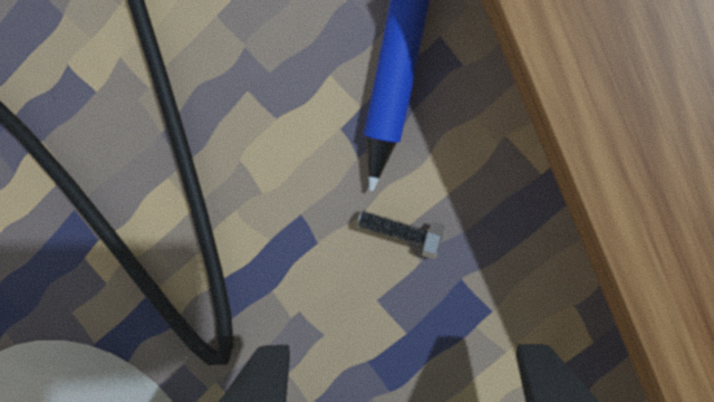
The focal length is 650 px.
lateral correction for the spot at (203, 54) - Left.
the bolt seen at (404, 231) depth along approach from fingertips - 35 mm.
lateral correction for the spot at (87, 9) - Left.
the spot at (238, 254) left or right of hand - Left.
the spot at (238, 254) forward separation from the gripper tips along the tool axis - 42 mm.
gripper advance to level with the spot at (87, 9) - 83 mm.
